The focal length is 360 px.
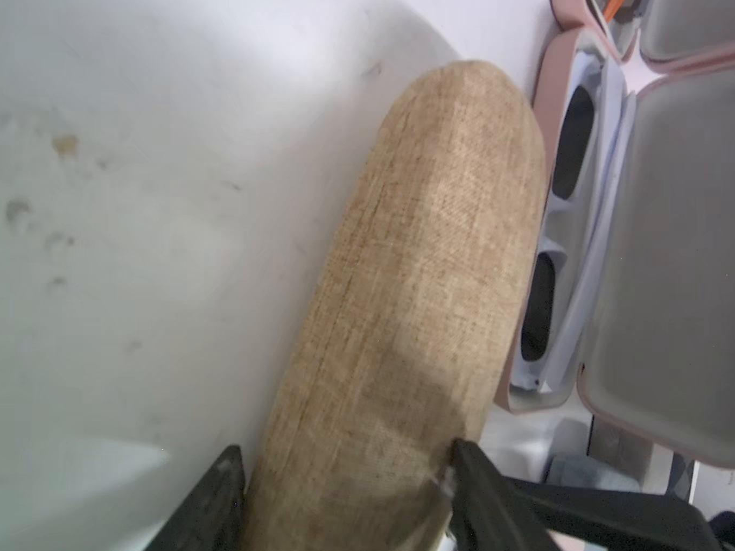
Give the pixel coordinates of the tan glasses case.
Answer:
(401, 274)

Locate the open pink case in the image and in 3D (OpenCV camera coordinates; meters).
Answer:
[681, 251], at (0.143, -0.011, 0.169)

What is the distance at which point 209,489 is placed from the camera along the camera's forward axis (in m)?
0.077

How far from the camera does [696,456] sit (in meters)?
0.160

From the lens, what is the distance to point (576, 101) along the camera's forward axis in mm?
169

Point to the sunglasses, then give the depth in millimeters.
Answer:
(575, 122), 168 millimeters

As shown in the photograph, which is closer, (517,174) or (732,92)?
(517,174)

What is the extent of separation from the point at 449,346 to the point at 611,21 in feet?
0.632

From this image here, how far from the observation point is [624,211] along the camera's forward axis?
187 mm

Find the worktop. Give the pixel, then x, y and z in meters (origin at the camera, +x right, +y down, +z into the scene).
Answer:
[66, 218], at (-0.060, -0.011, 0.069)

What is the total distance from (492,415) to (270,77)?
0.543ft

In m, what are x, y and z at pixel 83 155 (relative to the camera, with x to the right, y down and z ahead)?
(-0.056, -0.022, 0.069)

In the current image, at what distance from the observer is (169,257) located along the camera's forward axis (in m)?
0.081

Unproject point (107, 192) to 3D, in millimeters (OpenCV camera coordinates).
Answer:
(-54, -16, 72)

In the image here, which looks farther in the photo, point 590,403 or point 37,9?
point 590,403

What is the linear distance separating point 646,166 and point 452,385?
0.549 ft

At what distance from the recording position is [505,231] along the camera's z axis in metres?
0.099

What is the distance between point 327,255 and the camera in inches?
4.20

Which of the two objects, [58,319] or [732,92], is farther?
[732,92]

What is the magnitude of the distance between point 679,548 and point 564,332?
0.254ft

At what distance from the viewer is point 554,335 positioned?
17.1 centimetres
